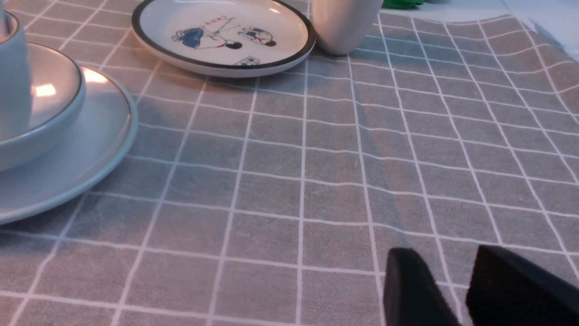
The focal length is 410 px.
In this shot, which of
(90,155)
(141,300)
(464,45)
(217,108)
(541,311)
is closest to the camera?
(541,311)

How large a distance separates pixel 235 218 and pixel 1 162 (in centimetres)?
13.7

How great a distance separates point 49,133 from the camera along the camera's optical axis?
0.244 metres

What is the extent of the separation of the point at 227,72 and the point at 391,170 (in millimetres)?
172

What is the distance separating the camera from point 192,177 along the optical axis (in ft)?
0.978

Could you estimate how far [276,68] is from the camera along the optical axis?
393mm

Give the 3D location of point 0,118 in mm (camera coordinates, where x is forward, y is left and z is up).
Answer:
(251, 182, 32)

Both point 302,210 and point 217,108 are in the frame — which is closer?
point 302,210

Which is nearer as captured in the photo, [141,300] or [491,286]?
[491,286]

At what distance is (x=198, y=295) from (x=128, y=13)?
361 mm

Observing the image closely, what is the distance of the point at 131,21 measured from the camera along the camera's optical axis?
0.407m

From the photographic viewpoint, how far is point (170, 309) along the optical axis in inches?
8.82

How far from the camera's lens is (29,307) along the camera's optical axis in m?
0.213

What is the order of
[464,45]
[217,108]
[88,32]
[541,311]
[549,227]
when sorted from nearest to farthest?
[541,311] → [549,227] → [217,108] → [88,32] → [464,45]

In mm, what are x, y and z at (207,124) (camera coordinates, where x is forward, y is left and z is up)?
(346, 76, 39)

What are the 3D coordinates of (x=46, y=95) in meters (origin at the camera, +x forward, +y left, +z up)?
(0.299, 0.183, 0.055)

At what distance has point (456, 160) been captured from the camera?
36.1 cm

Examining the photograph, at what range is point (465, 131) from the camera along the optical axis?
0.396 metres

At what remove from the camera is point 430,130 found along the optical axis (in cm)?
38.8

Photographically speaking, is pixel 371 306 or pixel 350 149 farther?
pixel 350 149

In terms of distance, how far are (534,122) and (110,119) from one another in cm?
40.3

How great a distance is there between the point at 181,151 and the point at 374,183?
0.152m

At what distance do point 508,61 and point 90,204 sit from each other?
50.3cm
